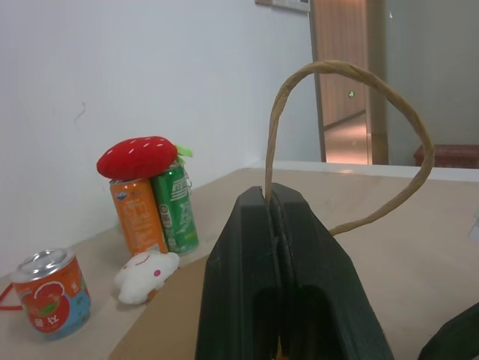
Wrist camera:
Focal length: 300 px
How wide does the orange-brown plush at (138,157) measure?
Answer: About 5.7 cm.
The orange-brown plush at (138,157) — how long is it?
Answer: About 10.9 cm.
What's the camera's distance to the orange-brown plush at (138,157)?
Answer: About 40.6 cm.
